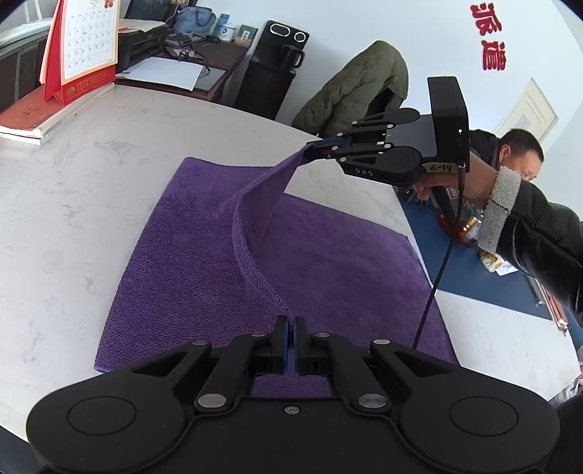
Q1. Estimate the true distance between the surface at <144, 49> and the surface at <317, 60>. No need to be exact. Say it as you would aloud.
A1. fifty-four inches

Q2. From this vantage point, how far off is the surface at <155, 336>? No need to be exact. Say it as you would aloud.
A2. eight inches

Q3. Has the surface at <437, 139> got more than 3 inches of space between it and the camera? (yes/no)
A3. yes

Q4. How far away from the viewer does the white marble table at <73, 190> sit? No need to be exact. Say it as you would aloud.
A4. eleven inches

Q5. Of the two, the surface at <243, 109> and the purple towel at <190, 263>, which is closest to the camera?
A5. the purple towel at <190, 263>

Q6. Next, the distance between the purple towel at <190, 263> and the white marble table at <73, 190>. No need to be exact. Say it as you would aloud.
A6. eight inches

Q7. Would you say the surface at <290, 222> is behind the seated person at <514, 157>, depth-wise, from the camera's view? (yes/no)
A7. no

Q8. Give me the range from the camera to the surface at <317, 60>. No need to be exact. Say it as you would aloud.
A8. sixty-three inches

